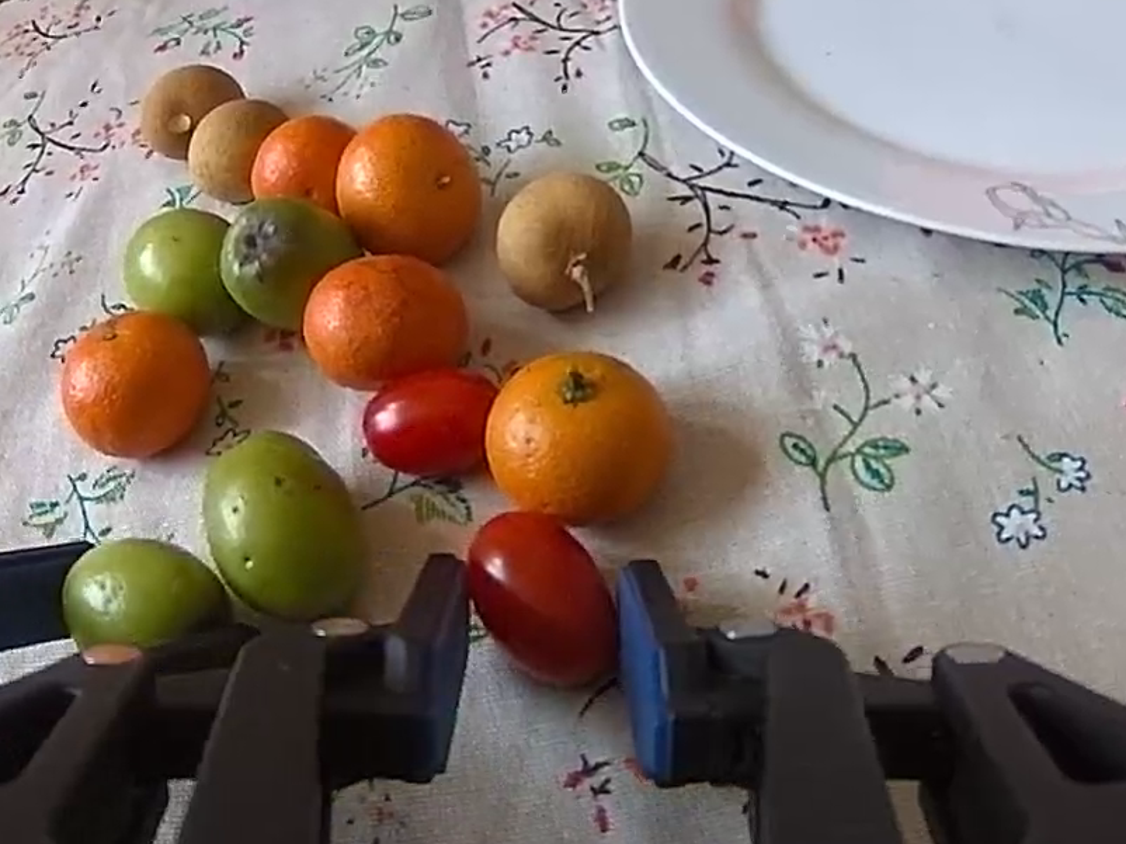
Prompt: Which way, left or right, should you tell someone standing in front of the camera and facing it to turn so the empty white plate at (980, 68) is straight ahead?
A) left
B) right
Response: A

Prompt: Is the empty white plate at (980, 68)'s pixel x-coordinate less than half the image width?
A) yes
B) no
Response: B

